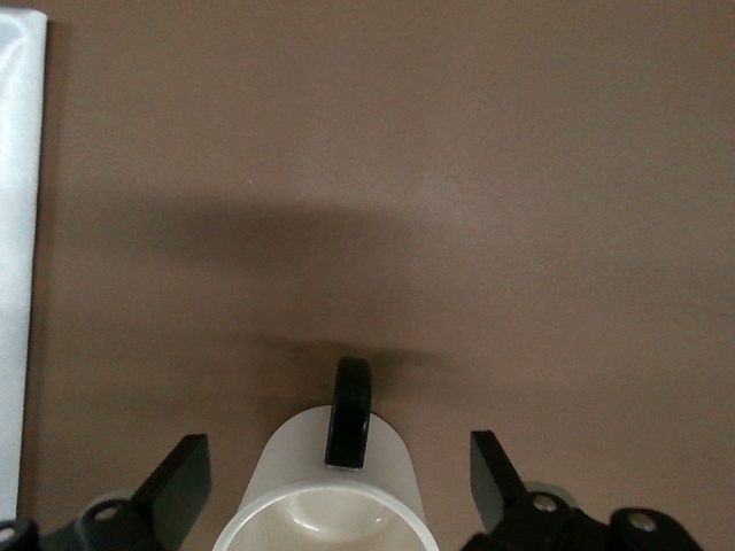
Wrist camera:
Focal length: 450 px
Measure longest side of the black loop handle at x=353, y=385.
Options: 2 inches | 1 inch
2 inches
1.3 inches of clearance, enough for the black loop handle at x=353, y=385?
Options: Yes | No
Yes
